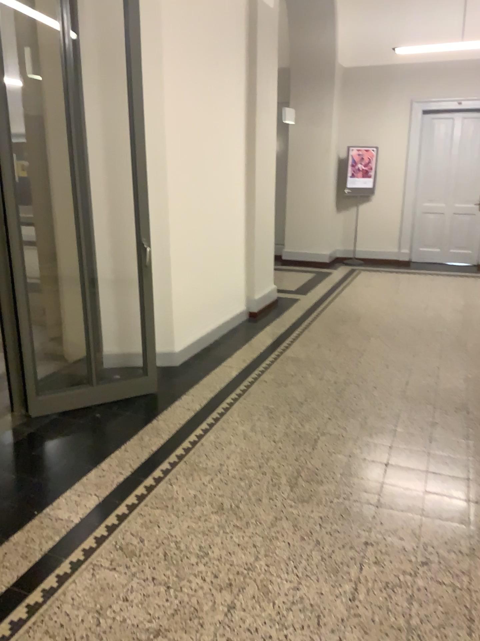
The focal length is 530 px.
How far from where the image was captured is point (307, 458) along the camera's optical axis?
2.86 metres

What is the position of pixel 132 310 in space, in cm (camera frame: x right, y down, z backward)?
(-81, -2, -407)

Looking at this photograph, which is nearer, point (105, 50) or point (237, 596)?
point (237, 596)

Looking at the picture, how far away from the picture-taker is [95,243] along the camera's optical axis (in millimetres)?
3922

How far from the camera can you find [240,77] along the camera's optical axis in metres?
4.91

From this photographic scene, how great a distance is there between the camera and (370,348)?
4.57m

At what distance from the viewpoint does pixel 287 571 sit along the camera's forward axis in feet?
6.77

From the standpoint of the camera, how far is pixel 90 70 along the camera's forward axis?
3.63m

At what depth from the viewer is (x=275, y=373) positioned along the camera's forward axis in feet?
13.2

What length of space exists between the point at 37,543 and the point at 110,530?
0.29m

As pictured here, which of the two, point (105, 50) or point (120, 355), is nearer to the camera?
point (105, 50)

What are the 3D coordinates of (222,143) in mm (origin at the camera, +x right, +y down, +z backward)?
(-145, -1503, -4711)

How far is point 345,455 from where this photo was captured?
9.46 ft

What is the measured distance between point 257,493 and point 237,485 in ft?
0.37

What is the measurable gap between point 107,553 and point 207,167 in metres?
3.21

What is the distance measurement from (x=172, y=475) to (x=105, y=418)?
0.81 metres

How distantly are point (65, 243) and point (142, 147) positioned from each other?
0.96m

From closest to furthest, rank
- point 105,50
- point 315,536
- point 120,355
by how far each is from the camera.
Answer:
1. point 315,536
2. point 105,50
3. point 120,355

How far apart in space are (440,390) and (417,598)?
1.97 metres

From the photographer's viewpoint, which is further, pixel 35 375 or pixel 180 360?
pixel 180 360

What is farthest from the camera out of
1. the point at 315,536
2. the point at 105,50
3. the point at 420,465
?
the point at 105,50

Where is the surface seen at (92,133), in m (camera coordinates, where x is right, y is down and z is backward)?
(-1.02, -1.26, -3.74)

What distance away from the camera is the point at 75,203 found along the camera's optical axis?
11.1ft
